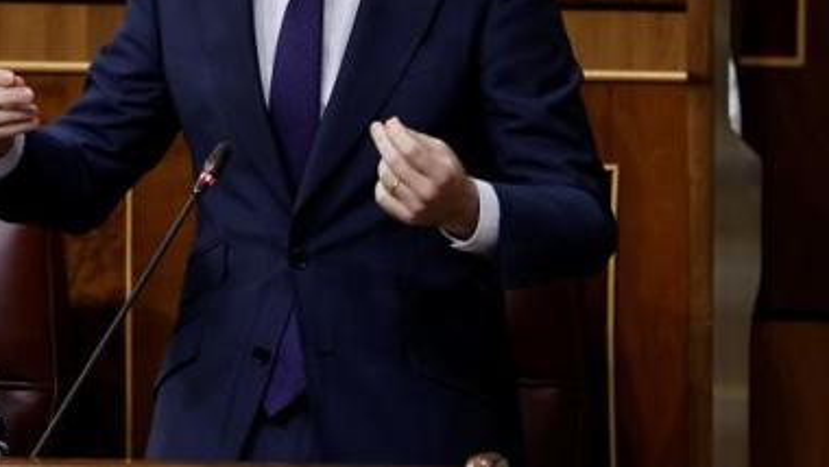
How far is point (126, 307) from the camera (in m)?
10.995
